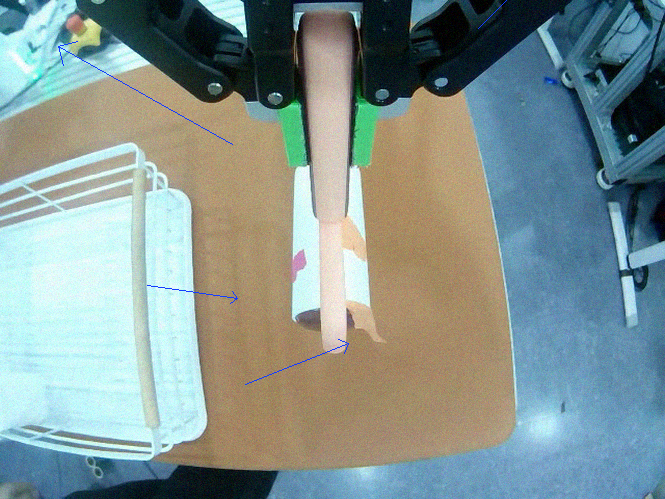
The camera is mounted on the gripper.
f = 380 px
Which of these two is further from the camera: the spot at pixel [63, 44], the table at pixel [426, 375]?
the spot at pixel [63, 44]
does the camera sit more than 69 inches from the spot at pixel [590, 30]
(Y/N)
N
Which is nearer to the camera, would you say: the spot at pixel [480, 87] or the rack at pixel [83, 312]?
the rack at pixel [83, 312]
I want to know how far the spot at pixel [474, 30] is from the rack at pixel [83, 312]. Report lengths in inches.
approximately 21.5 inches
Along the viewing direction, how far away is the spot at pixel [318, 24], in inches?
approximately 3.6 inches
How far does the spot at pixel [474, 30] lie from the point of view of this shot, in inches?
approximately 3.2 inches
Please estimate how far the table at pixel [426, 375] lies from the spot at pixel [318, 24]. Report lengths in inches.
approximately 15.1 inches
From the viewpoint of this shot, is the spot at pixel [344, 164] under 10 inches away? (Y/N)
Y
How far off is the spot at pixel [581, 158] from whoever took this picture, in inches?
approximately 49.6 inches
